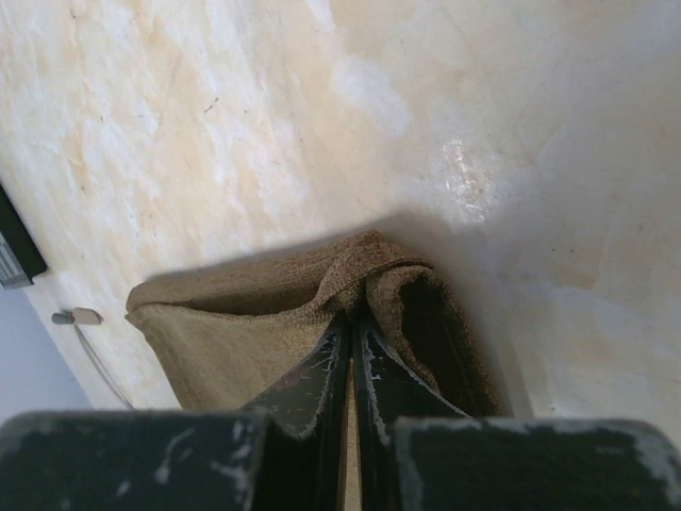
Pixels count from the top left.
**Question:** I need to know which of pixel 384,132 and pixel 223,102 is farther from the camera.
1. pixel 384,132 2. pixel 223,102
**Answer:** 2

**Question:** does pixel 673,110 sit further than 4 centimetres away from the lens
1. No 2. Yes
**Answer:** 2

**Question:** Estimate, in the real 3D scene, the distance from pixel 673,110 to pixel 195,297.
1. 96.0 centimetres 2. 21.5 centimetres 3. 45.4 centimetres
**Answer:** 2

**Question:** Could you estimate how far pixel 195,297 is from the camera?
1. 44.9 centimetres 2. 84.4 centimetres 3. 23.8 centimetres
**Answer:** 3

